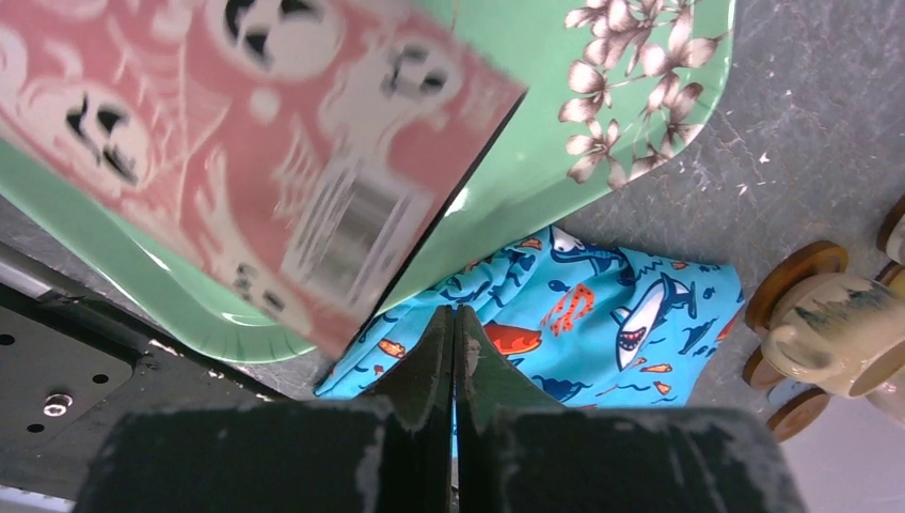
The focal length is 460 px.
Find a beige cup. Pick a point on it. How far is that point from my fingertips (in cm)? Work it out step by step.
Where the fingertips would meet: pixel (453, 316), depth ~ 14.9 cm
Beige cup: pixel (834, 342), depth ~ 37.6 cm
Ahead = object depth - fingertip depth = 37.6 - 14.9 = 22.7 cm
Right of the fingertips ~ 31.1 cm
Down from the fingertips ~ 5.1 cm
Straight-line distance = sqrt(ahead**2 + right**2 + down**2) = sqrt(22.7**2 + 31.1**2 + 5.1**2) = 38.8 cm
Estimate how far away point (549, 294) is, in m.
0.275
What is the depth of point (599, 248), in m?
0.293
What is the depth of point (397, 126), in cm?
11.7
